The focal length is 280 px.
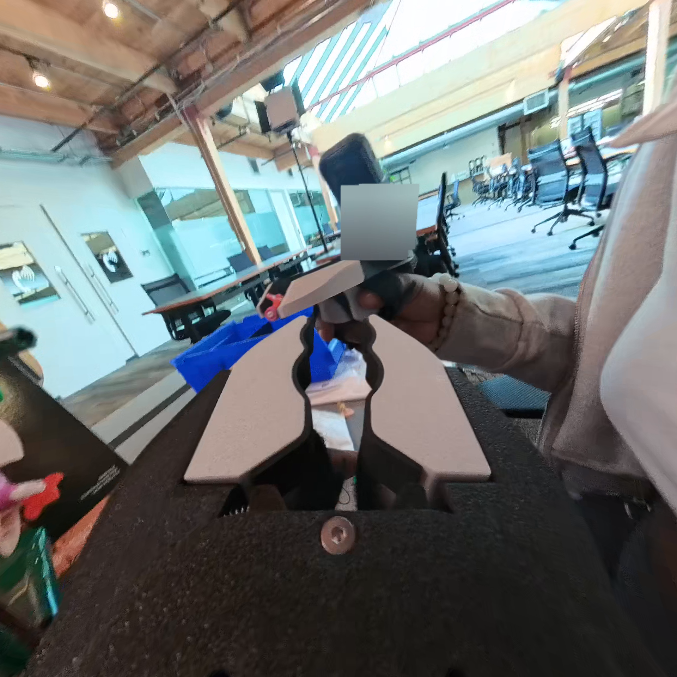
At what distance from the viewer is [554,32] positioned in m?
4.502

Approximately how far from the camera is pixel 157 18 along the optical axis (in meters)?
3.035

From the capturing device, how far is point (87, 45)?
2852 millimetres

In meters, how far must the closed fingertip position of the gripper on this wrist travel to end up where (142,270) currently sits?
6.065

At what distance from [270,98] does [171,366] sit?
302.5 cm

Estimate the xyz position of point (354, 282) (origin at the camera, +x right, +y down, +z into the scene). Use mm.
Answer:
(9, -33, 165)

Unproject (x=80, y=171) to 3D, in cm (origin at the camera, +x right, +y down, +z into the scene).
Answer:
(-392.8, -253.4, 432.0)

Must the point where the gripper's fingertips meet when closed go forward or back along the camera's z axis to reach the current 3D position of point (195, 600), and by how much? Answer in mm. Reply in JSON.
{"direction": "back", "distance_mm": 101}

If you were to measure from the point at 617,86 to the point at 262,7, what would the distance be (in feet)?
19.821

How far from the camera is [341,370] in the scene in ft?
1.581

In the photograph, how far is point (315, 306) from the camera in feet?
0.669

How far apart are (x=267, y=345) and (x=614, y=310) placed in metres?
0.242

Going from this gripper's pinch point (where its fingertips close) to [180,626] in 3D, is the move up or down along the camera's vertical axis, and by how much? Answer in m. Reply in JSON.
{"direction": "down", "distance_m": 0.050}

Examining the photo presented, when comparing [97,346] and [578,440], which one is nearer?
[578,440]

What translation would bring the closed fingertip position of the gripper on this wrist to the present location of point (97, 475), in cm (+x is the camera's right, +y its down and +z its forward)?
(-24.2, 14.6, 14.1)

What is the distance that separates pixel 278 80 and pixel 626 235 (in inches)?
92.16

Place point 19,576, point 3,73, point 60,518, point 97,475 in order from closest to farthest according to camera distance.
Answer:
point 19,576 → point 60,518 → point 97,475 → point 3,73

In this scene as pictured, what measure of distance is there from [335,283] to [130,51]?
16.760 ft

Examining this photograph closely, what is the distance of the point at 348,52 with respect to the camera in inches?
179.52

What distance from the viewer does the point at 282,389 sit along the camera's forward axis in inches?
3.37

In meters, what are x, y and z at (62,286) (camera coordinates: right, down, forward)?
(-3.823, -0.726, 3.936)

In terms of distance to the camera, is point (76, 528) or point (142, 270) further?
point (142, 270)

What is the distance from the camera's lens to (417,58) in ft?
16.391

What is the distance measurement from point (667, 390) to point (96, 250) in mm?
5925

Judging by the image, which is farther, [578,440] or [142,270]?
[142,270]

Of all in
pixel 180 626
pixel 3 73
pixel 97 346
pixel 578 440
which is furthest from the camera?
pixel 97 346

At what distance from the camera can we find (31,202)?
148.49 inches
